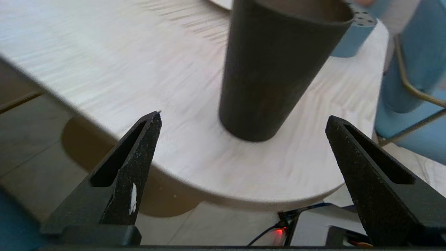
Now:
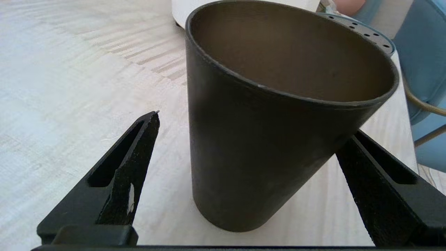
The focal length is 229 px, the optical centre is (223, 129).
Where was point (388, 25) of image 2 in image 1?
[396, 19]
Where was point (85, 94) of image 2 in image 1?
[130, 38]
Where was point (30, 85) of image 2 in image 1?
[90, 28]
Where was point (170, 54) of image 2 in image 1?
[194, 18]
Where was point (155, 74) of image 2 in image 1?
[181, 30]
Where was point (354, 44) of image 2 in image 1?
out of view
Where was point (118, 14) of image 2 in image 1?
out of view
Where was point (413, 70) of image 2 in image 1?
[413, 61]
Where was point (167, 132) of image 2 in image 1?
[191, 66]
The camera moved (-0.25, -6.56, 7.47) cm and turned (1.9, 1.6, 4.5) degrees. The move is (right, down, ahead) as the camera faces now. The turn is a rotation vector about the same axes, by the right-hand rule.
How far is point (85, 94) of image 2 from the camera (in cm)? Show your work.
Match in image 1: (130, 38)
Lens distortion: small
With the camera's turn undone = (130, 38) rotated by (-1.9, -1.6, -4.5) degrees = (117, 53)
Disparity in y = 53 - 94 = -41 px
Pixels from centre = 53 - 129 = -76 px
Depth = (focal length * move down - pixels from centre * move ahead) / disparity = (229 * (-6.56) - (-76) * 7.47) / (-41) = (-1502.24 - (-567.72)) / (-41) = -934.52 / (-41) = 22.8 cm
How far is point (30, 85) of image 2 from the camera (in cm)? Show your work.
Match in image 1: (90, 28)
Lens distortion: small
With the camera's turn undone = (90, 28) rotated by (-1.9, -1.6, -4.5) degrees = (76, 46)
Disparity in x = 76 - 30 = 46 px
Pixels from centre = 76 - 223 = -147 px
Depth = (focal length * move right - pixels from centre * move ahead) / disparity = (229 * (-0.25) - (-147) * 7.47) / 46 = (-57.25 - (-1098.09)) / 46 = 1040.84 / 46 = 22.6 cm
